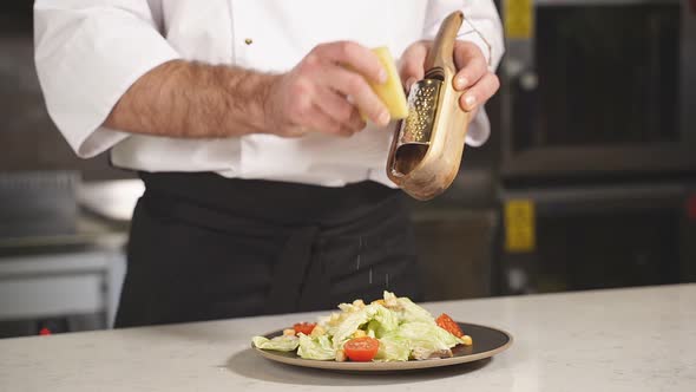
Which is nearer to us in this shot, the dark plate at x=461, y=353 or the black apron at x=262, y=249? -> Closer: the dark plate
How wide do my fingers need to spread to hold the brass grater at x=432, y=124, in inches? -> About 2.7in, judging by the image.
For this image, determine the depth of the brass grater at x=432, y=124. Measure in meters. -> Looks like 1.708m.
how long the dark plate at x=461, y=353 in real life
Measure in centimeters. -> I make the dark plate at x=461, y=353 about 26.6cm.
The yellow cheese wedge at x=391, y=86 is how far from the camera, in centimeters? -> The depth is 173.3cm.
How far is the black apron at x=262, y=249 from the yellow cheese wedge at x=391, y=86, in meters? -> That's roughly 0.413m.
